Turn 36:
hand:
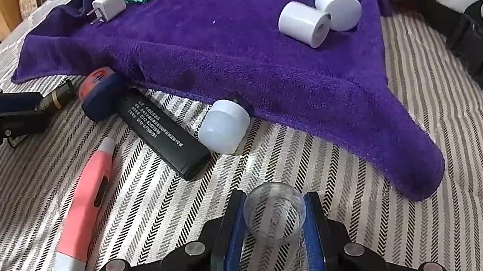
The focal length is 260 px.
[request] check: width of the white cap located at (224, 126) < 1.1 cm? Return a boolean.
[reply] False
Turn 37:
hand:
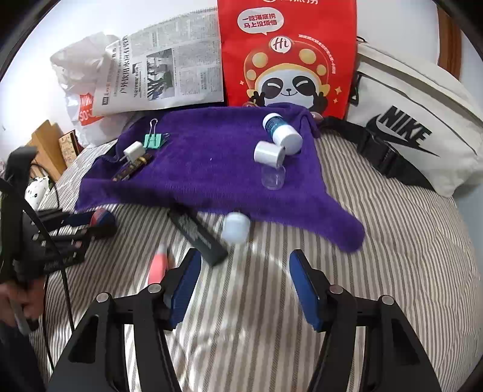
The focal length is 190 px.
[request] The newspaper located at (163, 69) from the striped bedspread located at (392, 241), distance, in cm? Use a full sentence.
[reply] The distance of the newspaper located at (163, 69) from the striped bedspread located at (392, 241) is about 44.9 cm.
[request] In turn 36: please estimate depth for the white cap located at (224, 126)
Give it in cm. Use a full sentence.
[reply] The scene depth at the white cap located at (224, 126) is 13.0 cm.
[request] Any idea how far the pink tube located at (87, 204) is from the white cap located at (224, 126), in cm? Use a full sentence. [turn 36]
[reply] The estimated distance from the white cap located at (224, 126) to the pink tube located at (87, 204) is 8.7 cm.
